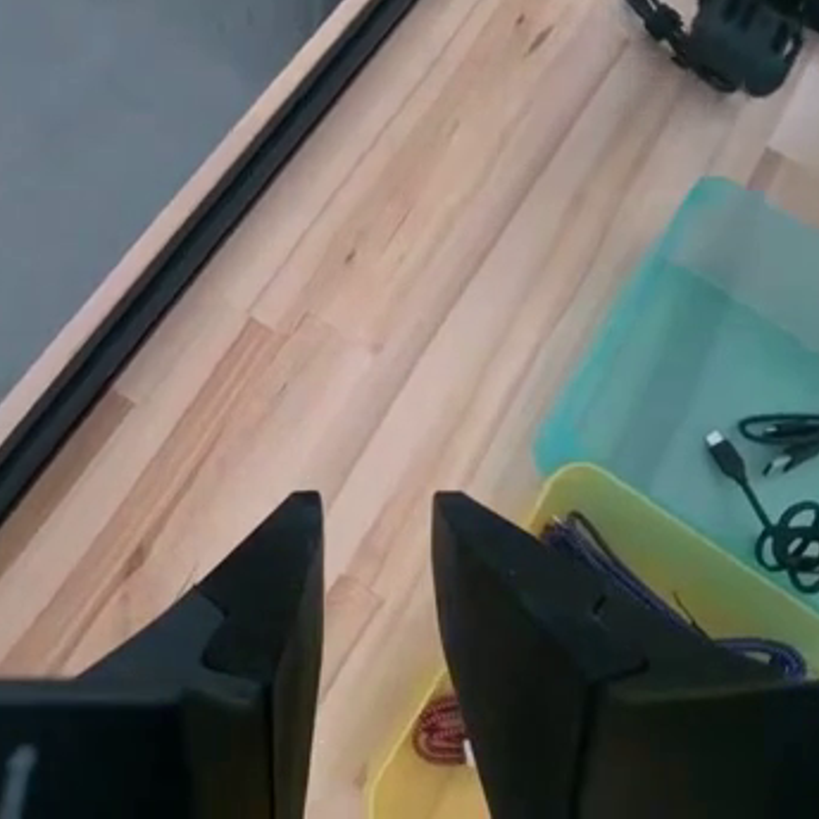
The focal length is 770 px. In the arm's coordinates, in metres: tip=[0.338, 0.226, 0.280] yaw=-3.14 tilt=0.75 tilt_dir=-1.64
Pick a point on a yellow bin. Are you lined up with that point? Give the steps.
Yellow bin: at (701, 579)
Where the gripper would land if lowered straight down: (297, 666)
Error right in the image ~ 0.192 m
Error up in the image ~ 0.037 m
Image right, in the arm's axes = (cos(yaw), sin(yaw)) = (cos(-3.14), sin(-3.14)) = (-1.000, -0.002)
Image up, in the arm's axes = (-sin(yaw), cos(yaw)) = (0.002, -1.000)
Move = error right * image right + error up * image up = 0.192 * (-1.000, -0.002) + 0.037 * (0.002, -1.000) = (-0.192, -0.037) m
Goal = tip + move = (0.338, 0.226) + (-0.192, -0.037) = (0.146, 0.189) m
Distance to move = sqrt((-0.192)**2 + (-0.037)**2) = 0.196 m
Lined up (within 0.02 m)? 0.196 >= 0.02, so no
